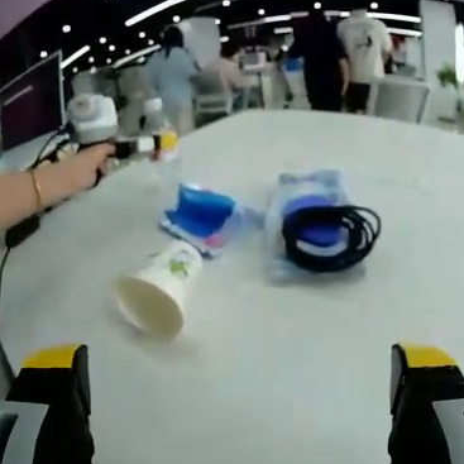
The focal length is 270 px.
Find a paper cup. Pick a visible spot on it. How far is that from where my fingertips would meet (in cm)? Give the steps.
Where the fingertips would meet: pixel (260, 340), depth ≈ 12.8 cm
Paper cup: pixel (152, 293), depth ≈ 20.8 cm
Ahead = object depth − fingertip depth = 20.8 − 12.8 = 8.0 cm
Right of the fingertips ≈ -8.2 cm
Down from the fingertips ≈ -0.4 cm
Distance = √(ahead² + right² + down²) = √(8.0² + (-8.2)² + (-0.4)²) = 11.5 cm
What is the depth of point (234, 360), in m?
0.205
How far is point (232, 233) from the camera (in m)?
0.332
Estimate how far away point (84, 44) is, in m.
3.701
